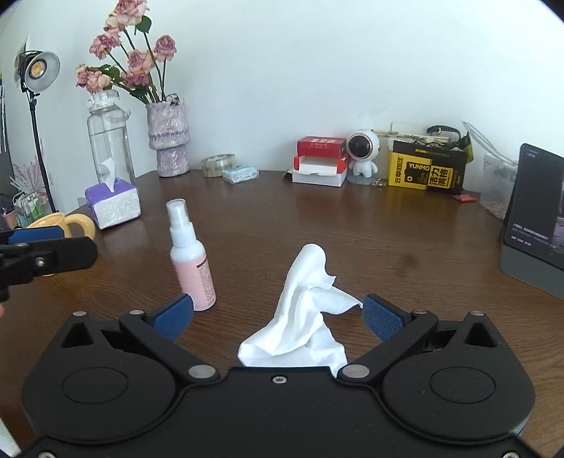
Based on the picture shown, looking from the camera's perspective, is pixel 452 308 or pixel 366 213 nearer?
pixel 452 308

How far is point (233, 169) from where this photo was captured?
643 mm

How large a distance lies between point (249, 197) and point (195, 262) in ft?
1.07

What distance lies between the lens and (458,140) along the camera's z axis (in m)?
0.49

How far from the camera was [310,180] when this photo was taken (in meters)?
0.59

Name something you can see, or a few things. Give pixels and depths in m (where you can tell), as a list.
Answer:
- crumpled white tissue [302,312]: 0.212 m
- lamp [37,70]

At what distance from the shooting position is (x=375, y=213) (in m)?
0.45

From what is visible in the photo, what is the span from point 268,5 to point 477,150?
0.65 m

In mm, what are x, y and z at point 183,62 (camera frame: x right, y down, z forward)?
(-289, -514, 646)

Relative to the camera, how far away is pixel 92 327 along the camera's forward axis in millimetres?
65

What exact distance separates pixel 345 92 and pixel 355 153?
163mm

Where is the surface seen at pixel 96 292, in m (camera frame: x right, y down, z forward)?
(-0.237, 0.080, 0.276)

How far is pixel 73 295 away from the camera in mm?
268

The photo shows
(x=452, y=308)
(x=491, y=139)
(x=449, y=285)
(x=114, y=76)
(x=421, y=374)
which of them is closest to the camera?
(x=421, y=374)

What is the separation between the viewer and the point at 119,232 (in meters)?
0.43

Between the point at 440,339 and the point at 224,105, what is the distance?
75.4 centimetres

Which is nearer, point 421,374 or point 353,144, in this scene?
point 421,374

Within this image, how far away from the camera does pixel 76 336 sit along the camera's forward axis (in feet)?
0.21
